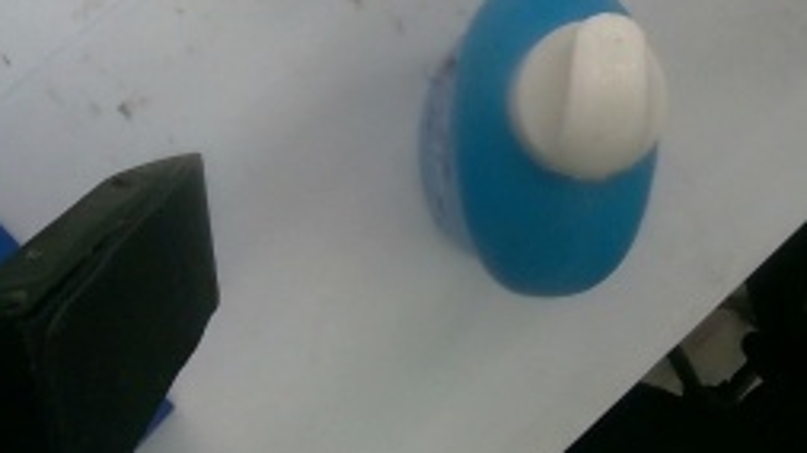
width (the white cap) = 3.2 cm
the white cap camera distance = 13.7 cm
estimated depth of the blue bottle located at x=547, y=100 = 14.1 cm
